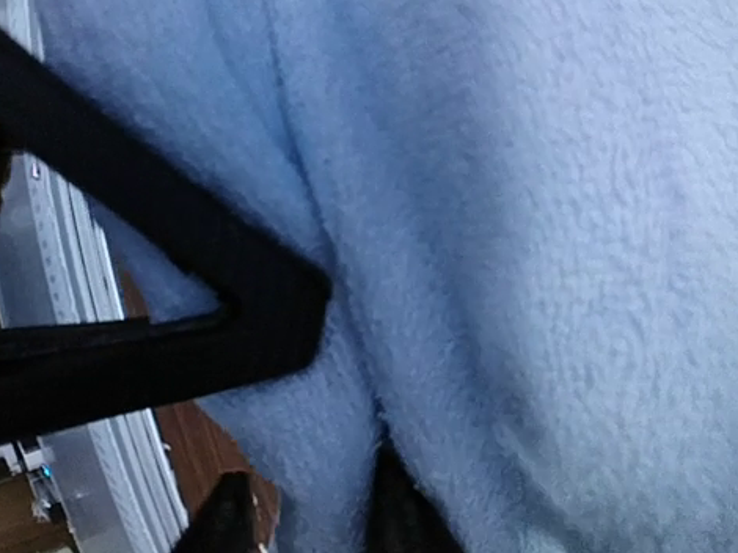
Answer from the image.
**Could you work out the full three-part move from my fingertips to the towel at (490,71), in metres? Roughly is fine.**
0.02 m right, 0.08 m up, 0.00 m forward

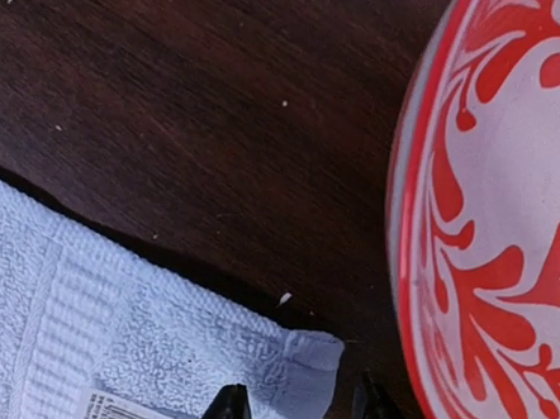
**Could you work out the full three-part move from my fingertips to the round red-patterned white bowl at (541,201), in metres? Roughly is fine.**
0.06 m right, 0.04 m up, 0.03 m forward

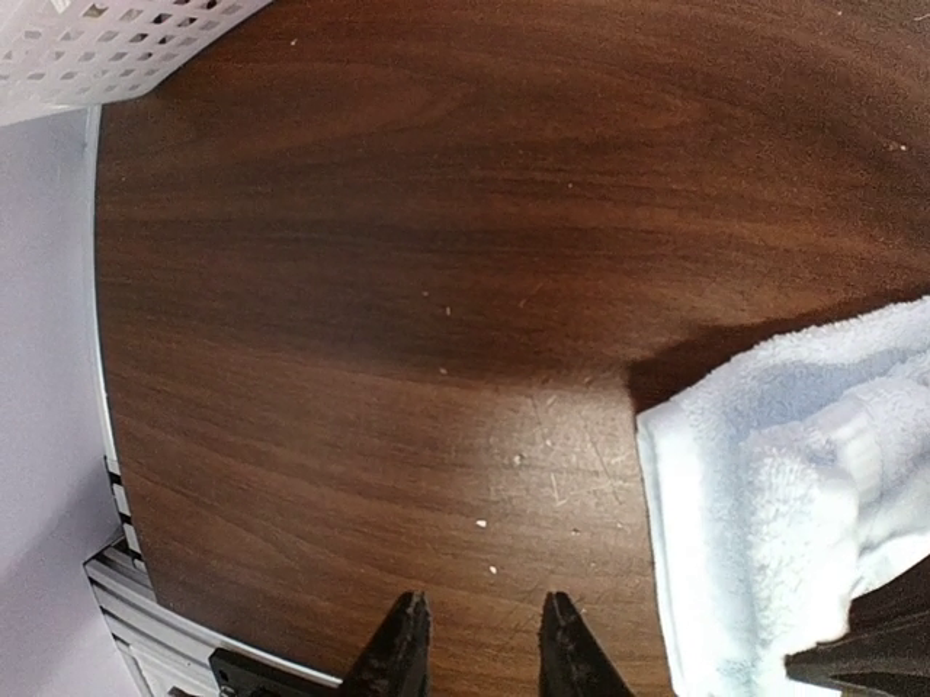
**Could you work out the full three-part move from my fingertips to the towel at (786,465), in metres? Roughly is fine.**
0.08 m right, 0.02 m up, 0.02 m forward

